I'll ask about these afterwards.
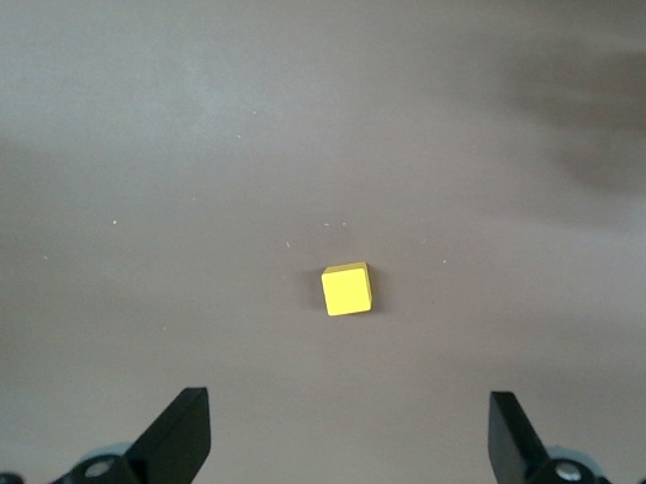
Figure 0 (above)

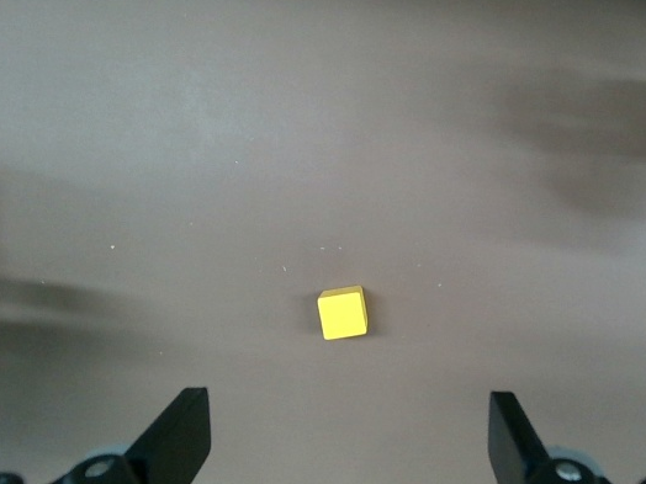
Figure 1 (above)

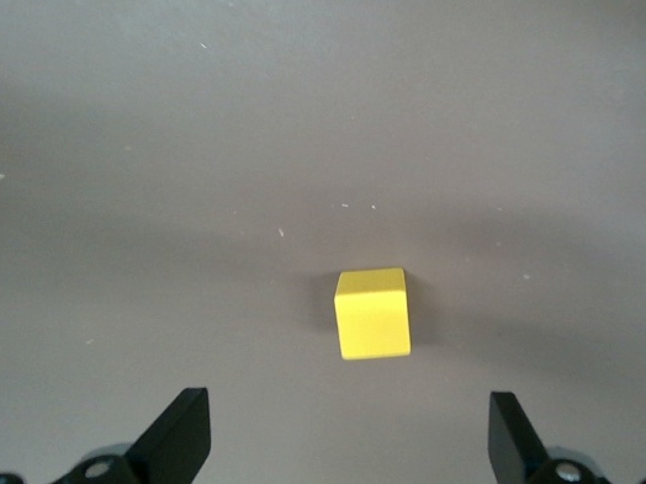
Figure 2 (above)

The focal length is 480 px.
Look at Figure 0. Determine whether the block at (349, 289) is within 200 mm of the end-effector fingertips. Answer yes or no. no
